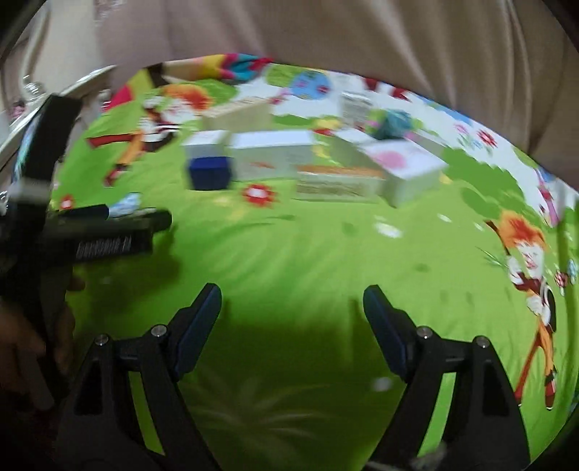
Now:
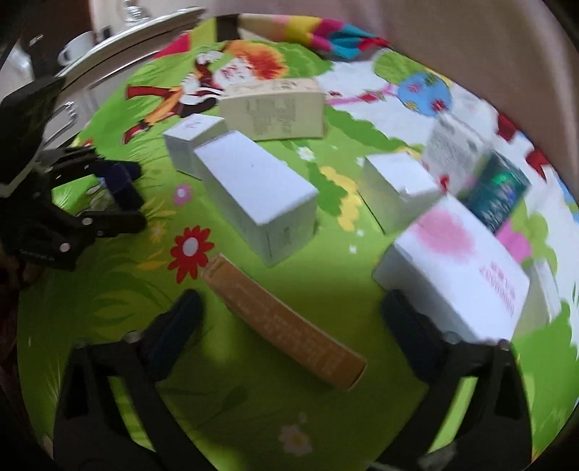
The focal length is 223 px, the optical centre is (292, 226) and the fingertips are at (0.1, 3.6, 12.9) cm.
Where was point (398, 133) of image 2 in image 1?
[310, 114]
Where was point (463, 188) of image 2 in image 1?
[375, 126]
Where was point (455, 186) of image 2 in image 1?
[366, 124]
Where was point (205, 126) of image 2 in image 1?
[216, 135]
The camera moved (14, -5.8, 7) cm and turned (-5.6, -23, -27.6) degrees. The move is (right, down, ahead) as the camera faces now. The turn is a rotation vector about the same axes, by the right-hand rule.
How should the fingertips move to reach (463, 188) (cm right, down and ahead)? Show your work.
Same point in image 1: (375, 126)
Lens distortion: large, but it mostly cancels out here
Corrected for the turn = (375, 126) rotated by (5.6, 23, 27.6) degrees = (575, 156)
Disparity in x = 575 − 463 = 112 px
Pixels from centre = 575 − 292 = 283 px
Depth = (focal length × move right − pixels from centre × move ahead) ÷ disparity = (223 × 14 − 283 × 7) ÷ 112 = (3122 − 1981) ÷ 112 = 1141 ÷ 112 = 10.2 cm
Right of the camera ≈ 10.1 cm
Down from the camera ≈ -2.2 cm
From the fingertips = (right, down, depth) − fingertips = (10.1, -2.2, 10.2) − (0.1, 3.6, 12.9) = (10.0, -5.8, -2.7) cm
Would closing now pinch that exact spot? no
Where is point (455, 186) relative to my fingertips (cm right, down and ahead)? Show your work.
Same point in image 1: (366, 124)
Lens distortion: large, but it mostly cancels out here
Corrected for the turn = (366, 124) rotated by (5.6, 23, 27.6) degrees = (561, 149)
Disparity in x = 561 − 455 = 106 px
Pixels from centre = 561 − 292 = 269 px
Depth = (focal length × move right − pixels from centre × move ahead) ÷ disparity = (223 × 14 − 269 × 7) ÷ 106 = (3122 − 1883) ÷ 106 = 1239 ÷ 106 = 11.7 cm
Right of the camera ≈ 10.8 cm
Down from the camera ≈ -2.7 cm
From the fingertips = (right, down, depth) − fingertips = (10.8, -2.7, 11.7) − (0.1, 3.6, 12.9) = (10.7, -6.3, -1.2) cm
Would closing now pinch that exact spot? no
